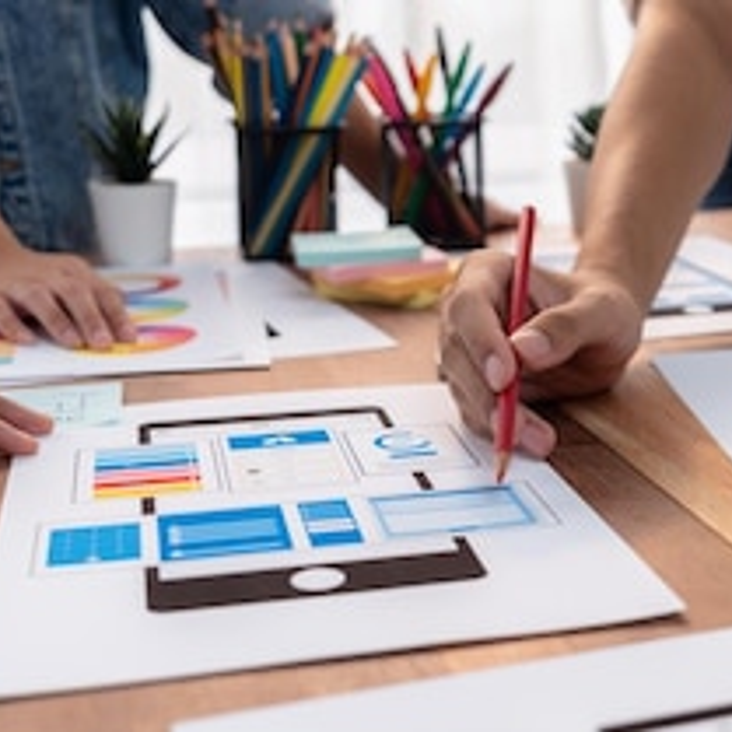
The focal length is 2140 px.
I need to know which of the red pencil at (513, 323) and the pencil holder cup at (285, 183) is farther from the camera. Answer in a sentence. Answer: The pencil holder cup lies farther out.
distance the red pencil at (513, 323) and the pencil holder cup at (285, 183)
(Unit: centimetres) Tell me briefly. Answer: Close to 43.8 cm.
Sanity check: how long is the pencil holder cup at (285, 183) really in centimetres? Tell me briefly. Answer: close to 8.7 cm
